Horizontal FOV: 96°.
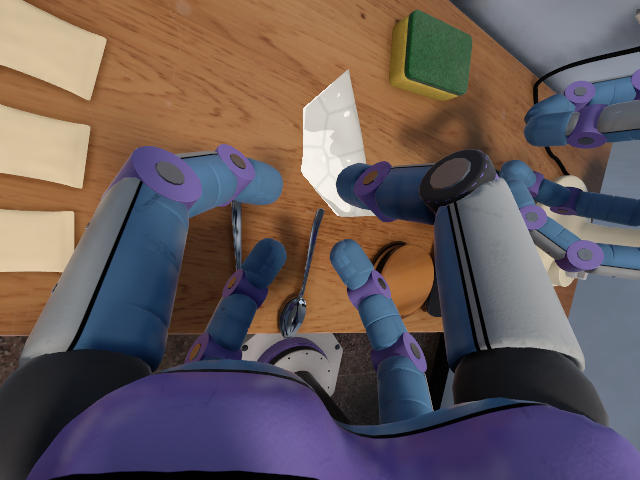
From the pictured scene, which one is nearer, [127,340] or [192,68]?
[127,340]

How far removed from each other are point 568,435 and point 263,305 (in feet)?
0.893

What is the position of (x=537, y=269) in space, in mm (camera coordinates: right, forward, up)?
(47, 62, -6)

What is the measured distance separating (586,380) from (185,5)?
31.0 cm

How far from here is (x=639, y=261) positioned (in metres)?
0.194

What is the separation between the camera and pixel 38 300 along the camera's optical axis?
208mm

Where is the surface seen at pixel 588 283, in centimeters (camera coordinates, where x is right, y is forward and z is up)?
(109.2, 117.3, -17.7)

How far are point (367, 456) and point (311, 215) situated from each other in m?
0.266

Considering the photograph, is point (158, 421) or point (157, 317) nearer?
point (158, 421)

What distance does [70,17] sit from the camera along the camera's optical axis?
0.641ft

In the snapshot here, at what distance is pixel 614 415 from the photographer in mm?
1055

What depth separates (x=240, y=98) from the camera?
253 millimetres

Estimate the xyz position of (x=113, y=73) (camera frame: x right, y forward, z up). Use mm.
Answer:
(-150, 210, 121)

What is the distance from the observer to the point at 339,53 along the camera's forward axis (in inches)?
11.46

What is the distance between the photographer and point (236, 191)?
12.7 centimetres

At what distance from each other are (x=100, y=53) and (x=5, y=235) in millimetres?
139

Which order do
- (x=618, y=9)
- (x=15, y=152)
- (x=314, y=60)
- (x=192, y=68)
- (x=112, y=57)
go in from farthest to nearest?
(x=618, y=9), (x=314, y=60), (x=192, y=68), (x=112, y=57), (x=15, y=152)

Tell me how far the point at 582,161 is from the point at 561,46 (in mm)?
267

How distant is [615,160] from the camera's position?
2.403 feet

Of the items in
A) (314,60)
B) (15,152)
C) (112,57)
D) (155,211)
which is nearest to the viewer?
(155,211)

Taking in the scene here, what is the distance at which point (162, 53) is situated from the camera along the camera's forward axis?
22.2 centimetres

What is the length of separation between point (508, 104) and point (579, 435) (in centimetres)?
51.7

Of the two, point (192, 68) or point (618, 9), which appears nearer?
point (192, 68)
